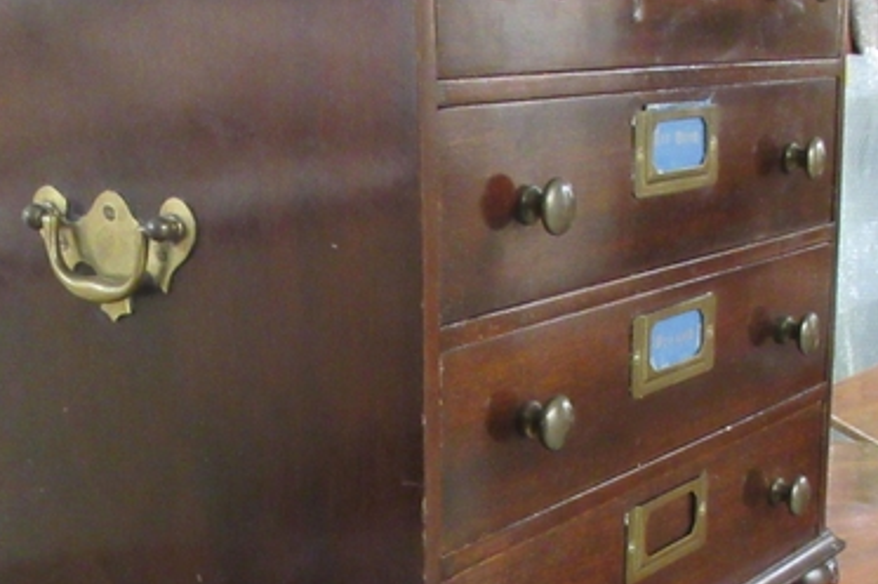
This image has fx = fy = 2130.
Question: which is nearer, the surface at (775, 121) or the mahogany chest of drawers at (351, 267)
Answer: the mahogany chest of drawers at (351, 267)

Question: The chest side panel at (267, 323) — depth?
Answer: 94.4cm

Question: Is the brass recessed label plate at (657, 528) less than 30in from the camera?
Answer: no

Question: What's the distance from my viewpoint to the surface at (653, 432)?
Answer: 106.4cm

